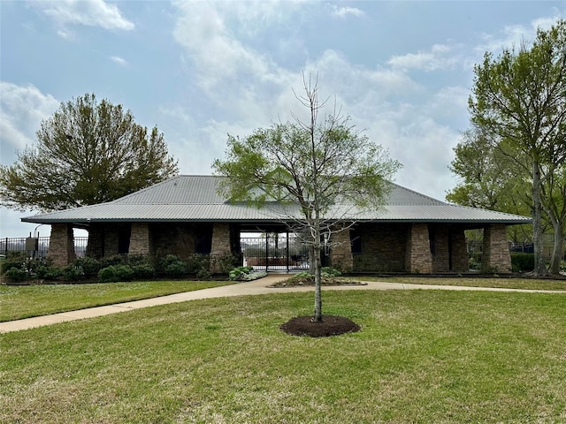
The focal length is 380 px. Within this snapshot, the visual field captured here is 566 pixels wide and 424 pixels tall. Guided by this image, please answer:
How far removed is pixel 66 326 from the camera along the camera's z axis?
7.09m

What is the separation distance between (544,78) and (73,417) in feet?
69.2

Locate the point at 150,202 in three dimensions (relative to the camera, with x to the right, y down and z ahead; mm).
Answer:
(-6939, -487, 20188)

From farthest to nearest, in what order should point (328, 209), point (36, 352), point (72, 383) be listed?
1. point (328, 209)
2. point (36, 352)
3. point (72, 383)

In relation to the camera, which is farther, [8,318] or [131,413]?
[8,318]

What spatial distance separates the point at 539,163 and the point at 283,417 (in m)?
20.2

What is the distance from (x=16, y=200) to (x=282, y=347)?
3165 cm

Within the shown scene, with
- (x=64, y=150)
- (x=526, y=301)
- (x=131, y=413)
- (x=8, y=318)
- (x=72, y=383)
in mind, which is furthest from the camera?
(x=64, y=150)

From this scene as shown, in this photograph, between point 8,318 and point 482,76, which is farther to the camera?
point 482,76

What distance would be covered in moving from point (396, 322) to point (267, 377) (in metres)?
3.54

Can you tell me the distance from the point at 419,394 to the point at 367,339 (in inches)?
77.9

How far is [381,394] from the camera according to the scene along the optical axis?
4008 millimetres

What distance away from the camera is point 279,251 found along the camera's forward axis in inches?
904

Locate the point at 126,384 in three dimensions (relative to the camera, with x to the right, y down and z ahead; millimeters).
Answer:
(-1763, 1942, 4320)

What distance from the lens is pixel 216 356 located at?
17.1 ft

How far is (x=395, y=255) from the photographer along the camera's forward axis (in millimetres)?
19766

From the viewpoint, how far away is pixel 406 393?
403cm

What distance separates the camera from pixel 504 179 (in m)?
27.2

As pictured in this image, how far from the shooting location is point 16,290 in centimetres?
1328

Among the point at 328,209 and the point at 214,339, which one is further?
the point at 328,209

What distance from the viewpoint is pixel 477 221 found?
17.5 meters

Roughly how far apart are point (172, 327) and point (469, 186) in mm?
28813

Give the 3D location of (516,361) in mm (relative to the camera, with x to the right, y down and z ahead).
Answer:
(3026, 1939, 4977)
